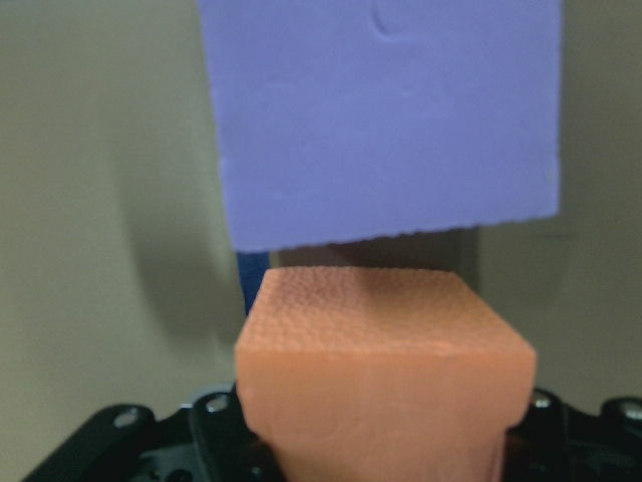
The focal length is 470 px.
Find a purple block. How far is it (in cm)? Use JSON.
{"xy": [375, 117], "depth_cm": 7.9}
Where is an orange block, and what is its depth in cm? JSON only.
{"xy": [384, 376], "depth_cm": 9.6}
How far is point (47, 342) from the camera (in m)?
0.155
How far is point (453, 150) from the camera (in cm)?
8.1
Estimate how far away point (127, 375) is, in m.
0.158
